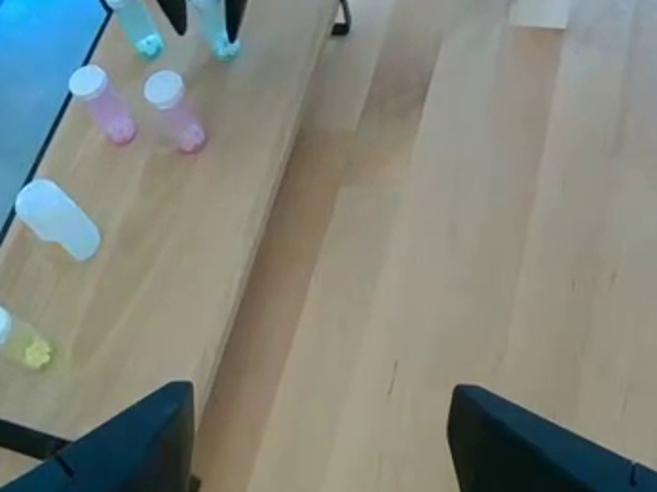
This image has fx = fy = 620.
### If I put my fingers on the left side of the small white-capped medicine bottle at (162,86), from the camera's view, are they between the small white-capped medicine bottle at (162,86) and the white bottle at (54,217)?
Yes.

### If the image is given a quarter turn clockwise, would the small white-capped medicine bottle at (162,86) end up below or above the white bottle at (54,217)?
Below.

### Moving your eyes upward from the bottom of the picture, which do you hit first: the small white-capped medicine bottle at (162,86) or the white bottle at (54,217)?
The white bottle.

